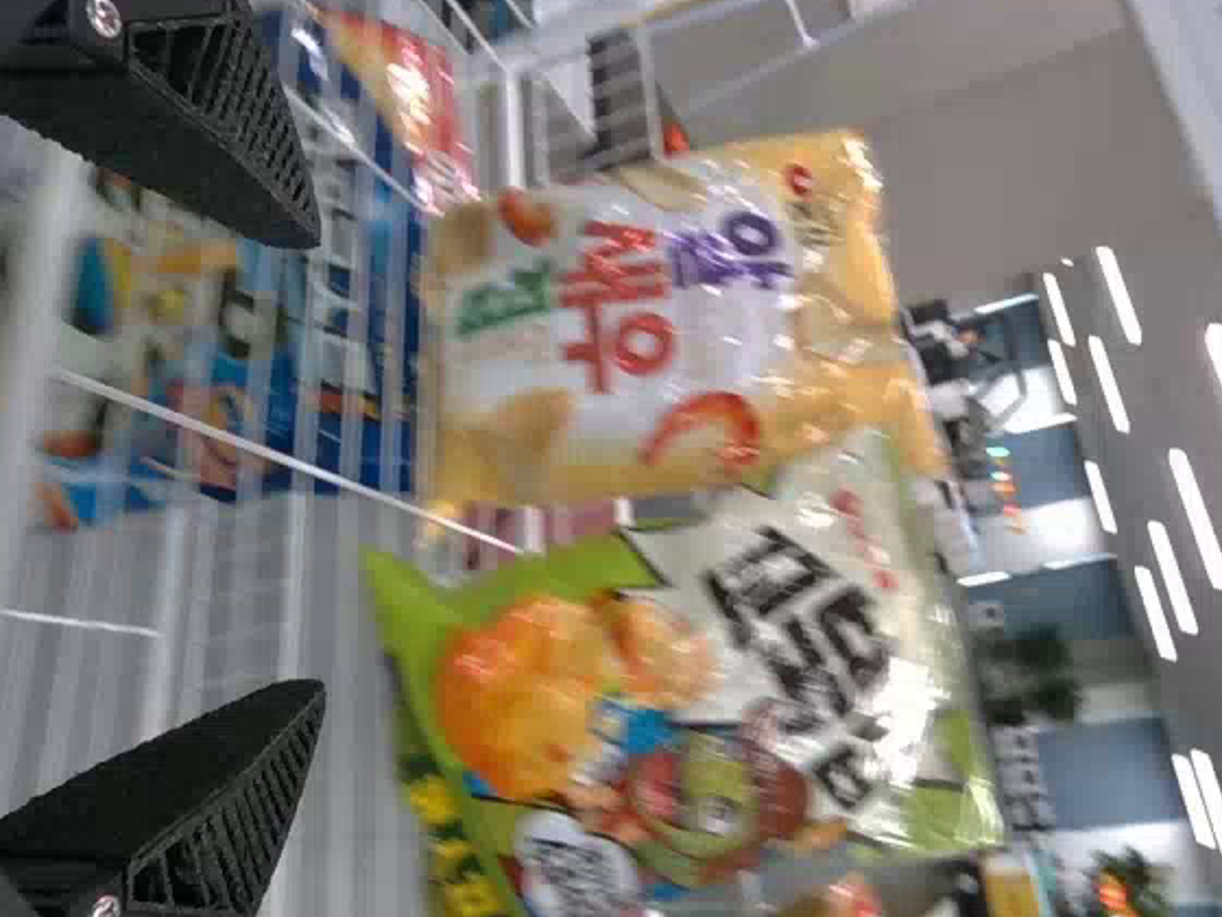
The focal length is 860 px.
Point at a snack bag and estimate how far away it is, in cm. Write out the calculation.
Location: (666, 328)
Opposite edges: (432, 369), (892, 285)
Size in pixels = sqrt((892 - 432)^2 + (369 - 285)^2) = 468 px
Actual size: about 20.7 cm
Depth = focal length * actual size / size in pixels = 860 * 20.7 / 468 = 38.0 cm
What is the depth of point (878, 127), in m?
1.813
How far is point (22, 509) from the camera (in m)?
0.218
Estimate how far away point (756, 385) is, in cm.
35.9
